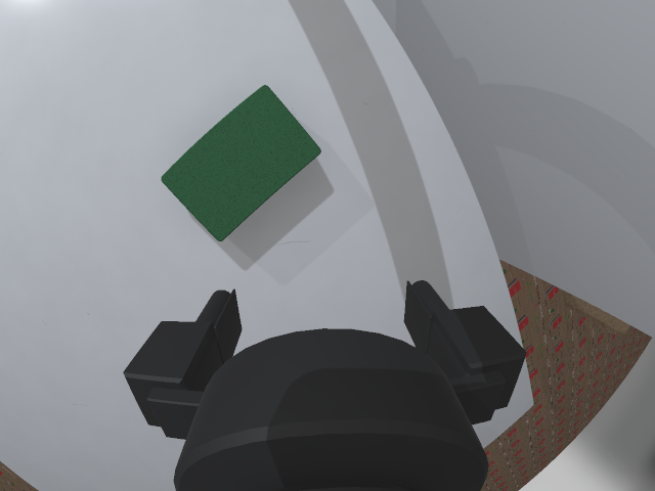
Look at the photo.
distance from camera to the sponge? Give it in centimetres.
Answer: 23.5
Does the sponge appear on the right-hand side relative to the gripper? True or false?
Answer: False
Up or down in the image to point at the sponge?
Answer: up
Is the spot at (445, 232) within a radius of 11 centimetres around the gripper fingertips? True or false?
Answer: False
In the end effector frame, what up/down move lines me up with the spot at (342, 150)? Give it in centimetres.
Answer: 6.6 up
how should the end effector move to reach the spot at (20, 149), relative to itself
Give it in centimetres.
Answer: 29.3 to the left / 9.9 up / 10.1 forward
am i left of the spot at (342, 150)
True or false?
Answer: True
